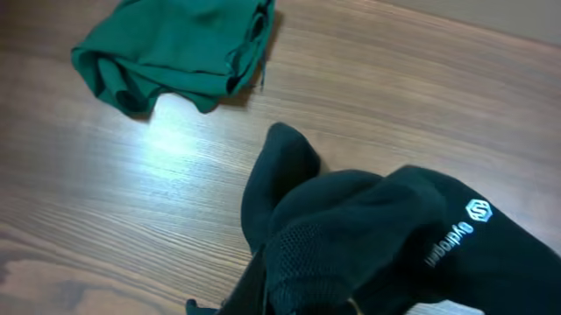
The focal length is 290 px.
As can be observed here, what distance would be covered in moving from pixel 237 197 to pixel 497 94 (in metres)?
0.503

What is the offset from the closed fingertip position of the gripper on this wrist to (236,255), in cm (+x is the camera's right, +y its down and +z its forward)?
(-6.9, 12.0, 35.5)

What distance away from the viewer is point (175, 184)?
467 millimetres

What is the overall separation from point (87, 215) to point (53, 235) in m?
0.059

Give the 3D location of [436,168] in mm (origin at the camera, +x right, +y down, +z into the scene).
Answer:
(269, 18, 486)

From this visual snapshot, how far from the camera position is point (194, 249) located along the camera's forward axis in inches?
17.70

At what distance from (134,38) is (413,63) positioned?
0.489m

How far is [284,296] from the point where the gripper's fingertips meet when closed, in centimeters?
2.9

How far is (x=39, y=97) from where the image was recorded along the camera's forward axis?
0.485 metres

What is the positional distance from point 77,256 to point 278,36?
1.635 ft

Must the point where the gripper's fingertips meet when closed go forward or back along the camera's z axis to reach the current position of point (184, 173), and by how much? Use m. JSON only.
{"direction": "forward", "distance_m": 0.375}

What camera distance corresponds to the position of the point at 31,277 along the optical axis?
0.435m

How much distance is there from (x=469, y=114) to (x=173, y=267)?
1.866 ft

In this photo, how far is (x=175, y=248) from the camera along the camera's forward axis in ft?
1.473

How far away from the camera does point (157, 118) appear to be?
1.592 feet

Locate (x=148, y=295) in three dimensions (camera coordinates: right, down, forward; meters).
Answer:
(-0.204, 0.212, 0.436)

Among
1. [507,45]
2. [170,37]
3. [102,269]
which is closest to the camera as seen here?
[102,269]

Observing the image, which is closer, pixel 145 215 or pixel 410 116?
pixel 145 215

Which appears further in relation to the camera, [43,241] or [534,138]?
[534,138]

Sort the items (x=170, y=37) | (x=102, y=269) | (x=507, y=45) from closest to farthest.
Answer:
(x=102, y=269), (x=170, y=37), (x=507, y=45)

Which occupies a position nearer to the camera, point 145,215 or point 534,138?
point 145,215

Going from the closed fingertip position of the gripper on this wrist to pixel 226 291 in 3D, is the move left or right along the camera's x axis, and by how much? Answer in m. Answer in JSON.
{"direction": "left", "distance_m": 0.083}

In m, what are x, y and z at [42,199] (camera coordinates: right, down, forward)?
(-0.385, 0.068, 0.455)

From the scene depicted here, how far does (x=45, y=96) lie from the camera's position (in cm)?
48.6

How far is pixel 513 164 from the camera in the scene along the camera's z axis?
492mm

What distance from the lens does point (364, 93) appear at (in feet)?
1.660

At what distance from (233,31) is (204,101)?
12.9 centimetres
